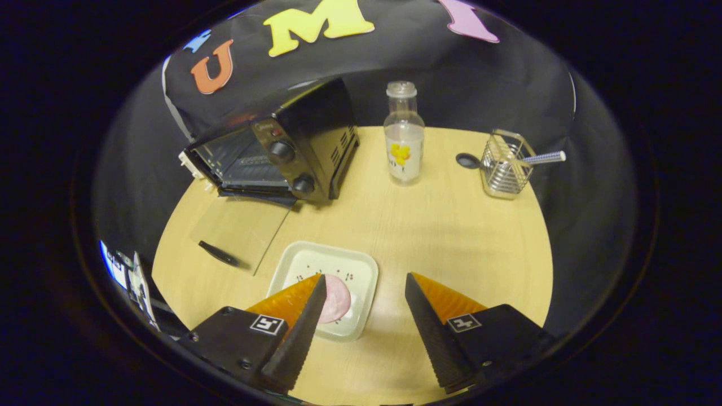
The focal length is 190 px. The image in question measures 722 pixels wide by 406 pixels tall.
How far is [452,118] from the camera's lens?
421mm

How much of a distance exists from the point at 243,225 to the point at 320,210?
7.49 inches

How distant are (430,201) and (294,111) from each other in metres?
0.262

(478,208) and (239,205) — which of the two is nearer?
(478,208)

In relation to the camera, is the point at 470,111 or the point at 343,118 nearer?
the point at 343,118

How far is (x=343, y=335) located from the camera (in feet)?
0.614

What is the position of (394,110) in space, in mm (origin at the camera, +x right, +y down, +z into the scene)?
(43, -150, 214)

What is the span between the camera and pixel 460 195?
29.3 centimetres

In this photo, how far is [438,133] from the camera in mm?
431

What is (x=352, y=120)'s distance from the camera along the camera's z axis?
37.8 centimetres

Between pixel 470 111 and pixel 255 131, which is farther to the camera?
pixel 470 111

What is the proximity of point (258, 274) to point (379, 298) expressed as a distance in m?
0.214

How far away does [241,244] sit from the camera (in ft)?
1.009

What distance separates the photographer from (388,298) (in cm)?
21.5

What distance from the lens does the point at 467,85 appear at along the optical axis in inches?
12.31

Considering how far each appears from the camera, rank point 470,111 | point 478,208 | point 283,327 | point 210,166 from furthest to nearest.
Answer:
point 470,111 → point 210,166 → point 478,208 → point 283,327

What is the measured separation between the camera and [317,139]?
24.7 centimetres

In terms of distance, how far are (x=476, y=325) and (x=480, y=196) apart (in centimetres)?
29.1

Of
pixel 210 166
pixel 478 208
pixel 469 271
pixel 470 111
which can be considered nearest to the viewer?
pixel 469 271

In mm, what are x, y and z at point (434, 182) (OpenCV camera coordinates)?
(135, -51, 323)

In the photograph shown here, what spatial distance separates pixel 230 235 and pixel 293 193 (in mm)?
226

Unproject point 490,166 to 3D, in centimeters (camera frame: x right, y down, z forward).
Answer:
(22.1, -7.9, 25.1)

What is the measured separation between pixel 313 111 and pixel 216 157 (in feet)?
1.047
